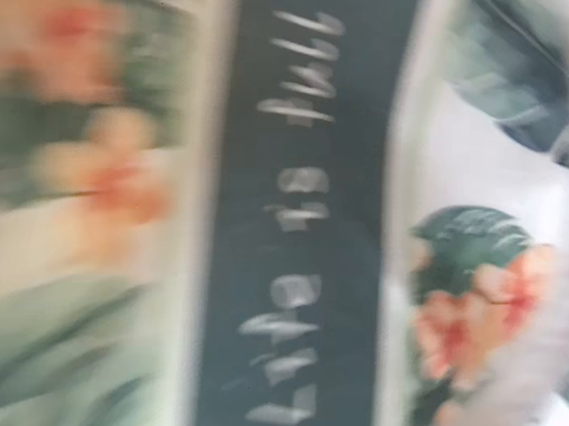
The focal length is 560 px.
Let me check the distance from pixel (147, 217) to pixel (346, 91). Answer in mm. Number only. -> 66
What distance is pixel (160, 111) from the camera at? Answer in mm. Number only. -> 141
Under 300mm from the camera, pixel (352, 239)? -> yes
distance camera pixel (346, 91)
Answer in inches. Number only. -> 6.3
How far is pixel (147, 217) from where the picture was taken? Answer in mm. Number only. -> 145
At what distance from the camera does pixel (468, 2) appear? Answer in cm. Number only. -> 15.8
